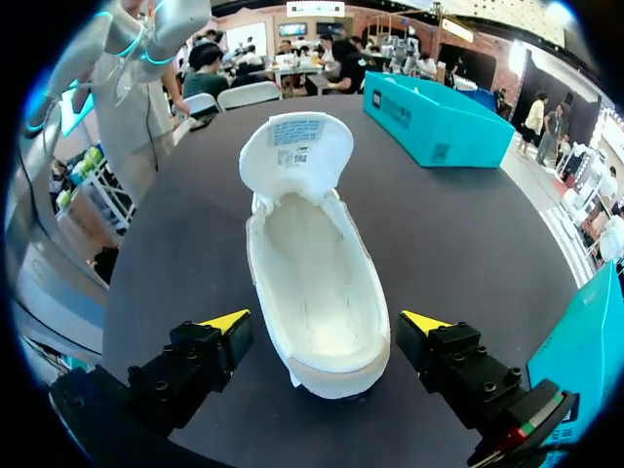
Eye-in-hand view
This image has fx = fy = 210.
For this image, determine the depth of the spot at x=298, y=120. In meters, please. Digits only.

0.111

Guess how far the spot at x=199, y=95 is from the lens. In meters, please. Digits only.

1.024

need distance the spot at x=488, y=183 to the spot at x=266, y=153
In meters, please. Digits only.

0.485

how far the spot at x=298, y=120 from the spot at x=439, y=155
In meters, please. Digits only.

0.359

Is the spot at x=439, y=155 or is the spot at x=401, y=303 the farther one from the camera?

spot at x=439, y=155

